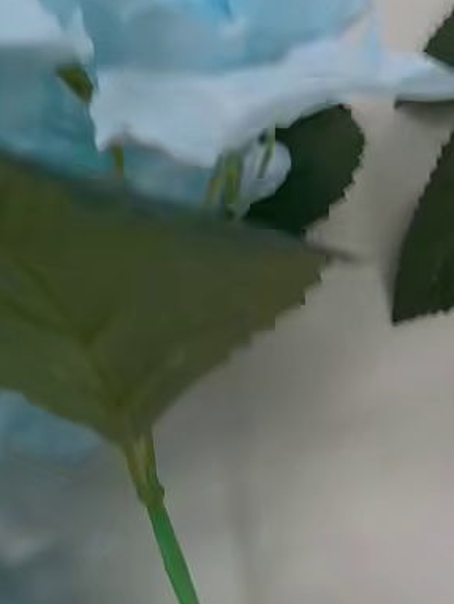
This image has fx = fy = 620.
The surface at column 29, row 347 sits 10 cm from the camera.
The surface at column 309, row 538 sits 16 cm from the camera.
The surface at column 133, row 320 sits 10 cm from the camera.
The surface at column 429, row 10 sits 18 cm from the camera.
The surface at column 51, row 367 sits 11 cm from the camera.
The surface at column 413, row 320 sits 16 cm from the camera.
